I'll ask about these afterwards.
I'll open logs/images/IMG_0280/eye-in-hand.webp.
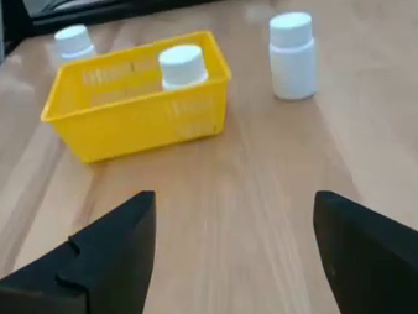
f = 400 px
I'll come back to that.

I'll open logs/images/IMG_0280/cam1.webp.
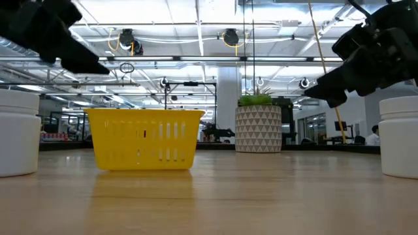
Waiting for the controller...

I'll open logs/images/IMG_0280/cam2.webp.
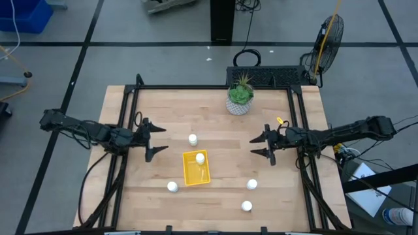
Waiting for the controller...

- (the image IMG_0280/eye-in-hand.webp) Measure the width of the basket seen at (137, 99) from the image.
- About 5.9 in.
